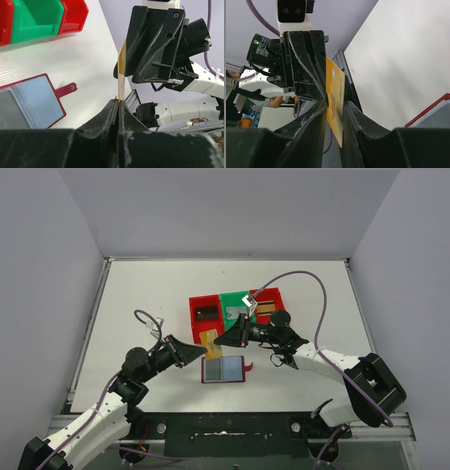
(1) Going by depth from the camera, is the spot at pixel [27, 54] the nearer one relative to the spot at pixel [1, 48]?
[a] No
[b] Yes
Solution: [a]
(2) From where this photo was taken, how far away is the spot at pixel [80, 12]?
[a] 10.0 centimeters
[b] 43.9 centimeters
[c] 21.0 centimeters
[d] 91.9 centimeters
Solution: [b]
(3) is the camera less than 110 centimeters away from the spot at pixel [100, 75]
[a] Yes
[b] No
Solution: [a]
